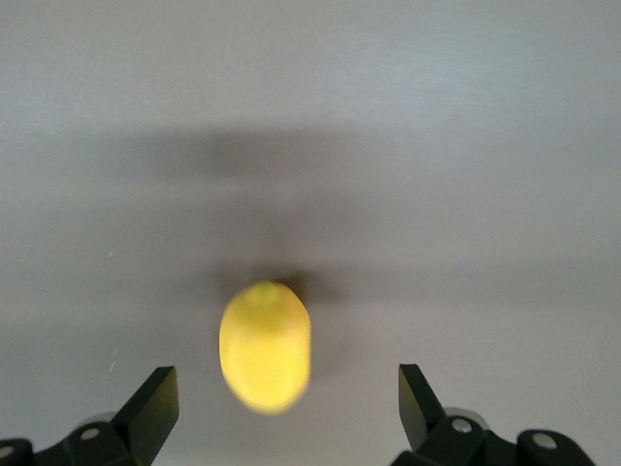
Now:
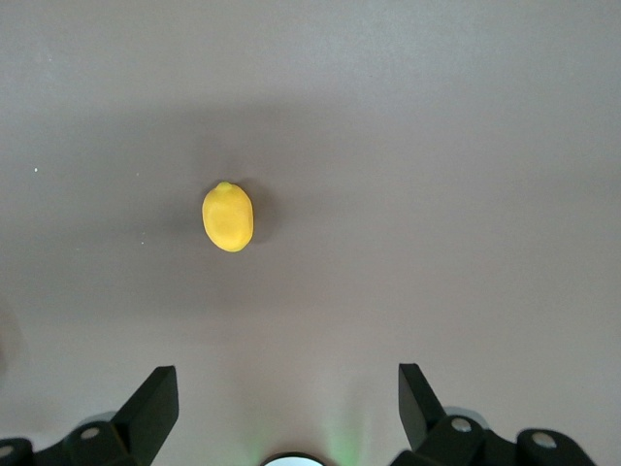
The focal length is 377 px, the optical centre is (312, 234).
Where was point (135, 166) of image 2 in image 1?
[106, 241]
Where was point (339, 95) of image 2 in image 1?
[497, 135]
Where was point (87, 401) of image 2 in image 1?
out of view
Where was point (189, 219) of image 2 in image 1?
[195, 336]
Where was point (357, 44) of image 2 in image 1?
[550, 37]
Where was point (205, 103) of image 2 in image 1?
[239, 137]
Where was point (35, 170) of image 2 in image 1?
out of view
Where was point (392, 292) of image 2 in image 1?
out of view
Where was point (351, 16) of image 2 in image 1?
out of view
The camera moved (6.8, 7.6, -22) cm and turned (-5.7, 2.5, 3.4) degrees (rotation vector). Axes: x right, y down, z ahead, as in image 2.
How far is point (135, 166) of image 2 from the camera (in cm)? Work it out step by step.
In image 1: (106, 241)
Lens distortion: small
Corrected for the turn = (106, 241) rotated by (5.7, -2.5, -3.4) degrees = (83, 216)
Disparity in x = 83 - 135 = -52 px
Pixels from centre = 83 - 312 = -229 px
Depth = (focal length × move right - pixels from centre × move ahead) / disparity = (377 × 6.8 - (-229) × (-22)) / (-52) = (2563.6 - 5038) / (-52) = -2474.4 / (-52) = 47.6 cm
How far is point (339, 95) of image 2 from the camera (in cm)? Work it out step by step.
In image 1: (497, 135)
Lens distortion: small
Corrected for the turn = (497, 135) rotated by (5.7, -2.5, -3.4) degrees = (475, 86)
Disparity in x = 475 - 339 = 136 px
Pixels from centre = 475 - 312 = 163 px
Depth = (focal length × move right - pixels from centre × move ahead) / disparity = (377 × 6.8 - 163 × (-22)) / 136 = (2563.6 - (-3586)) / 136 = 6149.6 / 136 = 45.2 cm
